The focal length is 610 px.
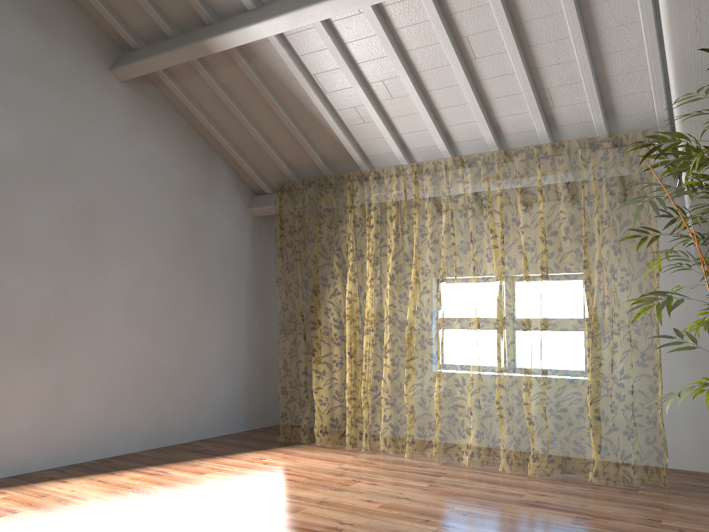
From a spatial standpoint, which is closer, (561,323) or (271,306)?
(271,306)

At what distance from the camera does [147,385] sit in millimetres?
5441

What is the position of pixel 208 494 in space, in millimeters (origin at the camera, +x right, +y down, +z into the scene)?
(-952, 1483, 3991)

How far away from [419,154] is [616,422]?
7.49 meters

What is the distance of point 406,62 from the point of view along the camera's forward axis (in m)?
4.68

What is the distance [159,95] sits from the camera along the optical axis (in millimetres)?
5708

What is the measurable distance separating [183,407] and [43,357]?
59.6 inches

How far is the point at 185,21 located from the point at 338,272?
11.3 meters

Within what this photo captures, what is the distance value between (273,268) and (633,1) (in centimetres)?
448

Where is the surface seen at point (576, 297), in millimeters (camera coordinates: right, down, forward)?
(4286, 608, 11860)

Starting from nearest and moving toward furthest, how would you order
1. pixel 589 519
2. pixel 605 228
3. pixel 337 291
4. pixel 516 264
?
pixel 589 519
pixel 605 228
pixel 516 264
pixel 337 291

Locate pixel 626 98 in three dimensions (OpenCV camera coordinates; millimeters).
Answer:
(1984, -1223, 4472)

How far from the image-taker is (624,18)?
12.9 ft

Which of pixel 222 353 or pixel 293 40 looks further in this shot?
pixel 222 353

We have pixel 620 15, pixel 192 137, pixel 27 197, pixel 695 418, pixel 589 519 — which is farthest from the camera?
pixel 192 137

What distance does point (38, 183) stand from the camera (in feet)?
15.3

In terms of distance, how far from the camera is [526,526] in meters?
3.42

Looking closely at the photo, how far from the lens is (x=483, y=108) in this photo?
4872 mm

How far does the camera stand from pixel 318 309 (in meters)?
24.9

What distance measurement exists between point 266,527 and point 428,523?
897 millimetres

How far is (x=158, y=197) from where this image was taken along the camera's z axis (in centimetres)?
564

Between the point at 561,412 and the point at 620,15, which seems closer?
the point at 620,15

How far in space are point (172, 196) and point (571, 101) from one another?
359 centimetres
